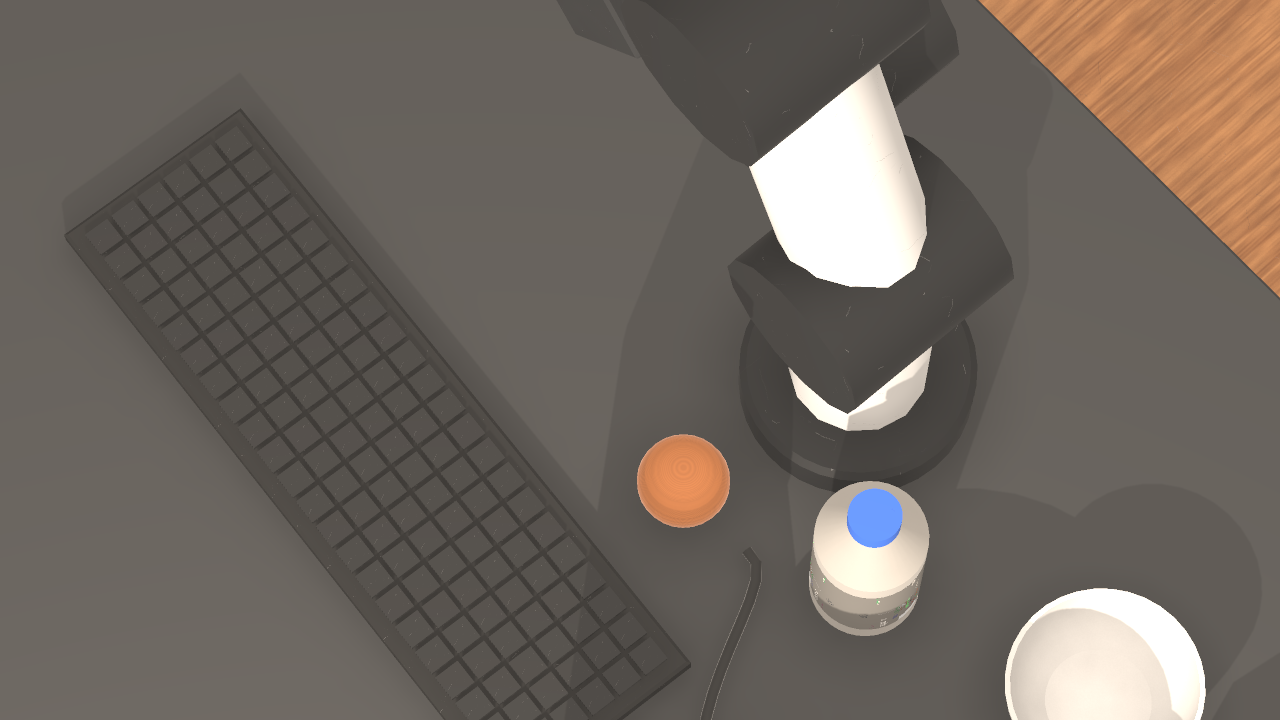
dist the bottle at x=868, y=558 to the keyboard at x=371, y=441?
1) 32 centimetres
2) 21 centimetres
3) 48 centimetres
1)
Checking: how far is the surface at x=537, y=315 from the ball at x=683, y=481?
1) 55 centimetres
2) 16 centimetres
3) 29 centimetres
4) 103 centimetres
2)
Judge whether the surface at x=528, y=465 lies more than 110 centimetres away from the camera.
1) No
2) Yes
2)
